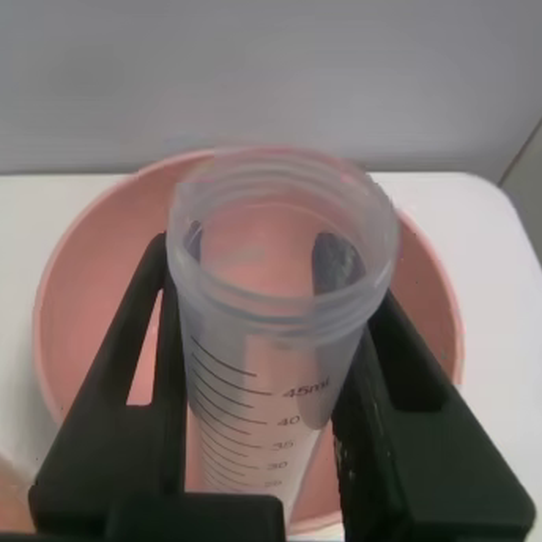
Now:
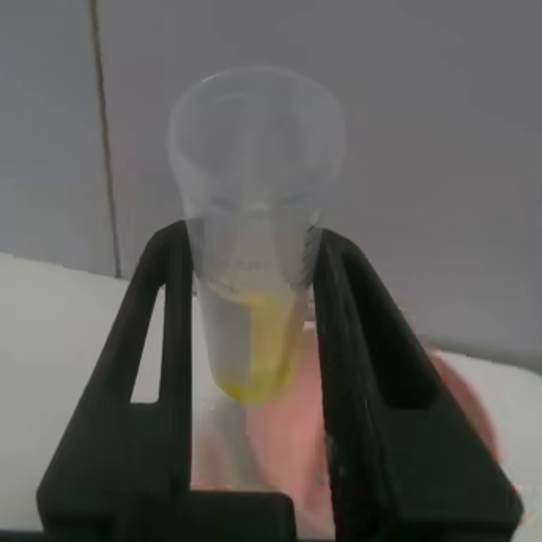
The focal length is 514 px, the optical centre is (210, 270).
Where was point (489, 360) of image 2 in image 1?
[409, 170]
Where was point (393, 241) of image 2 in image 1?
[241, 8]
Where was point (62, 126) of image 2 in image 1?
out of view
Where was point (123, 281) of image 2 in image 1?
out of view
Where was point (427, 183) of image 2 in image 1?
out of view
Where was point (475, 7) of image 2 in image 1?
out of view
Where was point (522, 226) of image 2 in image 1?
out of view
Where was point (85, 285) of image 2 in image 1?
out of view
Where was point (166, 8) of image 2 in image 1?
out of view
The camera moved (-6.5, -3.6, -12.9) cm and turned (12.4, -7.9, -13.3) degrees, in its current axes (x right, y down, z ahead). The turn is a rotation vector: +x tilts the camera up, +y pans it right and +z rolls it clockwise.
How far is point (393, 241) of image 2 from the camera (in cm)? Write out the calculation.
Match in image 1: (241, 8)
Lens distortion: small
With the camera's turn undone = (241, 8) rotated by (-12.4, 7.9, 13.3) degrees = (352, 152)
Parallax in y = 152 − 241 = -89 px
Pixels from centre = 152 − 270 = -118 px
Depth = (focal length × move down − pixels from centre × move ahead) / parallax = (514 × (-3.6) − (-118) × (-12.9)) / (-89) = (-1850.4 − 1522.2) / (-89) = -3372.6 / (-89) = 37.9 cm
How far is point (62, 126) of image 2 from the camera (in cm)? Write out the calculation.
Match in image 1: out of view, so can't triangulate
Depth ≈ 37.8 cm
